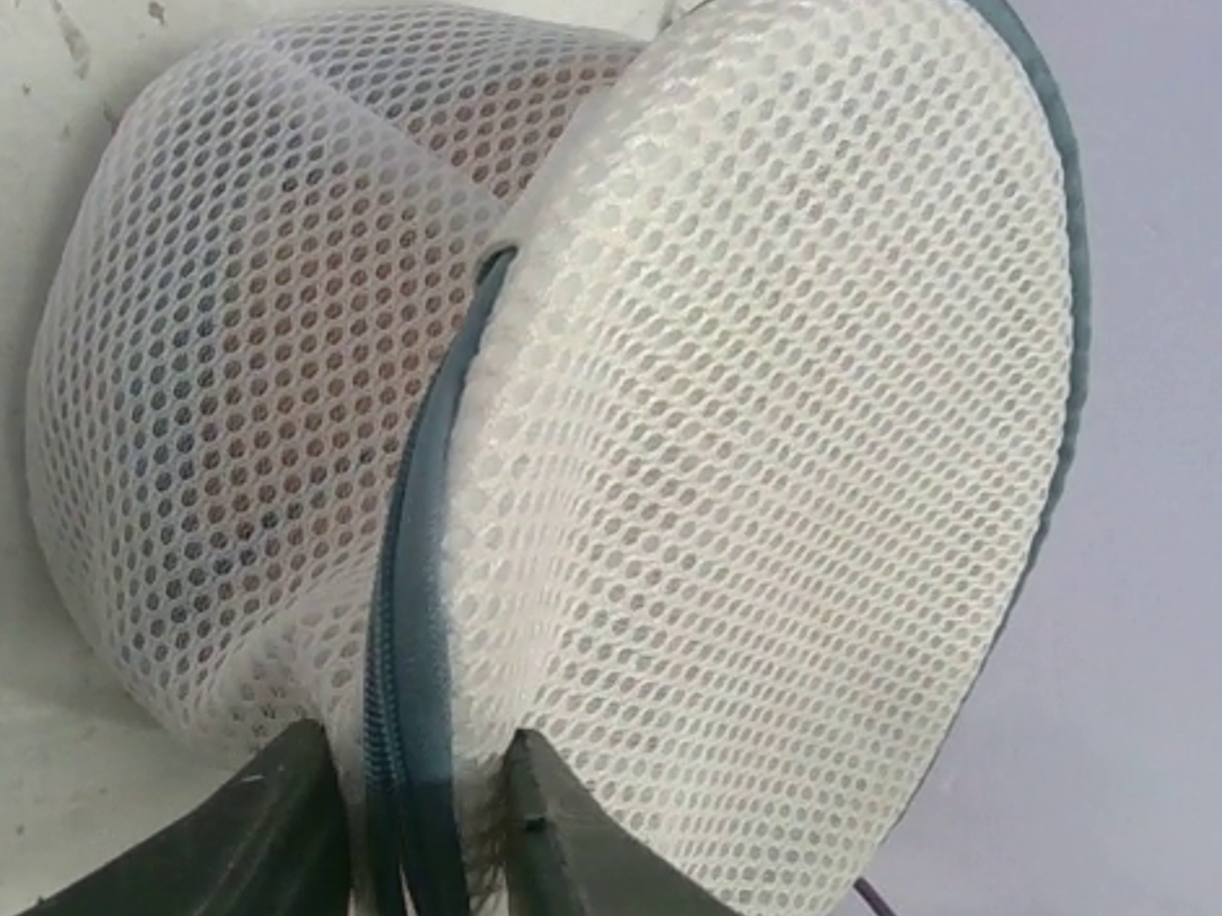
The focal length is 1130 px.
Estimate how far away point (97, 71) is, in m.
0.200
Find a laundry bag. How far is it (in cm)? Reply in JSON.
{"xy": [559, 364], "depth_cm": 12.5}
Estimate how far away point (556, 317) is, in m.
0.122
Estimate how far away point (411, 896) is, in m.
0.127
